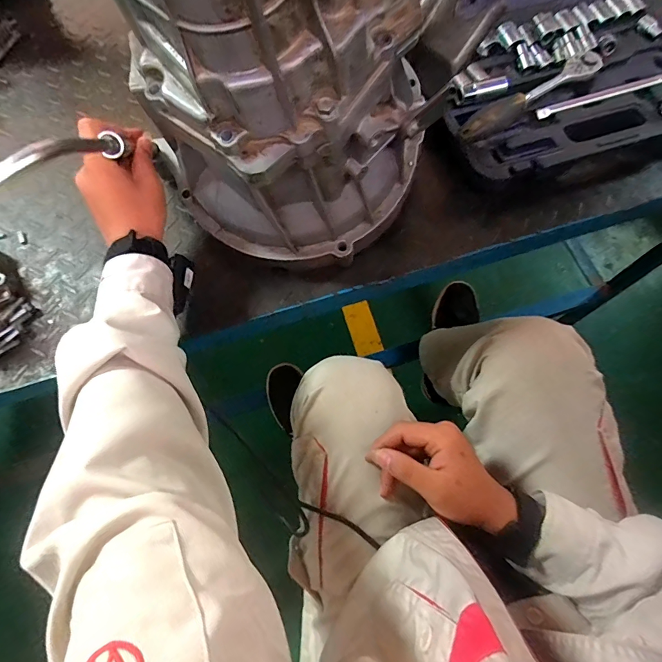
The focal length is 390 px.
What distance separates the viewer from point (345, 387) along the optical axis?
16.50 inches

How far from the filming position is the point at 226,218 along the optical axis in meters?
0.44

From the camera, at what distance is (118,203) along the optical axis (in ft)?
1.28

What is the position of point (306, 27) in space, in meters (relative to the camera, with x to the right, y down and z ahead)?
(-0.016, -0.196, 0.254)

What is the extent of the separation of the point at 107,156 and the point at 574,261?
97.5 cm

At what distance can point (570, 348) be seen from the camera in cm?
42.3

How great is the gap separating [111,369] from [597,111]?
1.977ft

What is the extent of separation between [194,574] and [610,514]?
40.1 centimetres

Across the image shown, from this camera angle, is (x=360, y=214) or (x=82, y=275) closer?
(x=360, y=214)

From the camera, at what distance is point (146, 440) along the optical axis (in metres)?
0.28

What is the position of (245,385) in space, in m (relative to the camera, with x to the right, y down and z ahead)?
(-0.186, 0.118, 0.856)

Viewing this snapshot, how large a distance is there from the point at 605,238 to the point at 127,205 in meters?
1.31

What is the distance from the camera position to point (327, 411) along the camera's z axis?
41.7 cm

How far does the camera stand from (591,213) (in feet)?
1.67

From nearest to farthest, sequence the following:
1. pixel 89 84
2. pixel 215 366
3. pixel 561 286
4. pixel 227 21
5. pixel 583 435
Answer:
pixel 227 21, pixel 583 435, pixel 89 84, pixel 215 366, pixel 561 286

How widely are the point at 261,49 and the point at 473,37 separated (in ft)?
0.68

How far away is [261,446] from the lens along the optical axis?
2.767 feet

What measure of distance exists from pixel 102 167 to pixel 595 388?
0.54 metres

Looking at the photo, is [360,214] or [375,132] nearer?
[375,132]

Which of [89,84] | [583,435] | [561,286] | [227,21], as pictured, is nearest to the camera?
[227,21]

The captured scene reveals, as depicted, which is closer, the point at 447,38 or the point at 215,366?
the point at 447,38

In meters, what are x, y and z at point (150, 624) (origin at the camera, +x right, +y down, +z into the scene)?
(-0.087, 0.141, 0.190)

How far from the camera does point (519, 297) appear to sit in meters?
1.12
